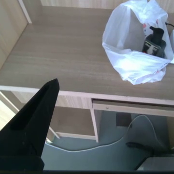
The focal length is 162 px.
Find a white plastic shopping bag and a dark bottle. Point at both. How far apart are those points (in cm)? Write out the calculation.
White plastic shopping bag: at (131, 63), depth ≈ 44.1 cm
Dark bottle: at (154, 41), depth ≈ 46.9 cm
Gap in the image plane ≈ 10.0 cm
Depth gap = 46.9 - 44.1 = 2.8 cm
Distance = √(gap in the image plane² + depth gap²) = √(10.0² + 2.8²) = 10.4 cm
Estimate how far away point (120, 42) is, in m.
0.528
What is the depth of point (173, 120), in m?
1.037
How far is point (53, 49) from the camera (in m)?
0.591
